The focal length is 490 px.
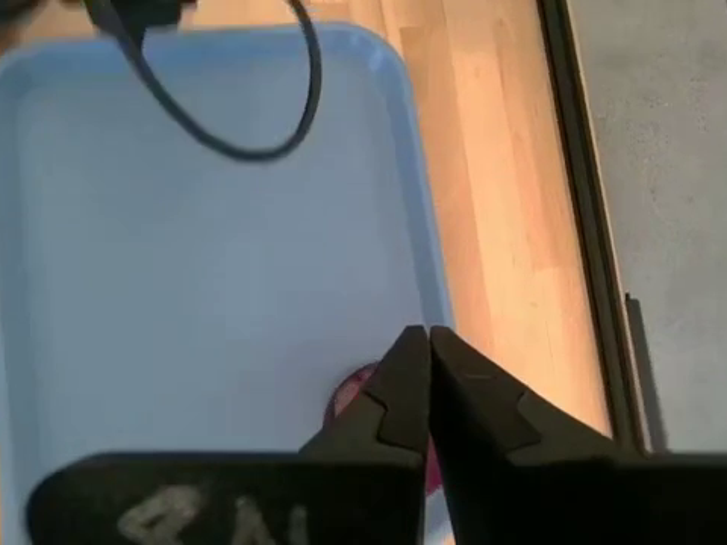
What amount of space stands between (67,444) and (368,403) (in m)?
0.388

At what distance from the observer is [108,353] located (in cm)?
38.2

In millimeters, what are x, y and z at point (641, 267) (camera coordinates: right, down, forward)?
(803, -15, 1405)

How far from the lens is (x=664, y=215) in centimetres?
143.5

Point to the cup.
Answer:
(343, 400)

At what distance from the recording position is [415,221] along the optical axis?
429mm

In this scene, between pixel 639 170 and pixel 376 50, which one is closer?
pixel 376 50

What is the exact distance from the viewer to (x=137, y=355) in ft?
1.263

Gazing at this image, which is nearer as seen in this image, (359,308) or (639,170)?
(359,308)

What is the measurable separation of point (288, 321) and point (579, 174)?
11.83 inches

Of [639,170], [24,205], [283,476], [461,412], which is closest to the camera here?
[283,476]

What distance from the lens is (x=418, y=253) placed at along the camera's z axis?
42.8cm

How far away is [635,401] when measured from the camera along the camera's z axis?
0.439 metres

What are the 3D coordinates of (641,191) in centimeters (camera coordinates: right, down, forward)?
(82.1, -23.9, 143.5)

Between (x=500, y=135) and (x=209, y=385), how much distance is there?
0.343m

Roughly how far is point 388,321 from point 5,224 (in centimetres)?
31.0

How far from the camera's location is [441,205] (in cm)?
44.5

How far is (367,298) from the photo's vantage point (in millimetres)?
420
